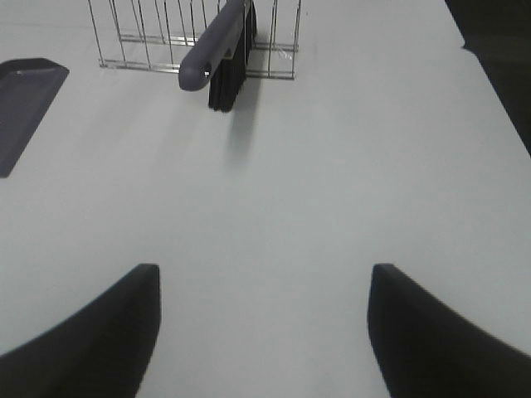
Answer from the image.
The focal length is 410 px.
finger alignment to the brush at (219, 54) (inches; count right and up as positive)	(-1.7, 1.7)
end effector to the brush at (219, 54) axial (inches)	14.5
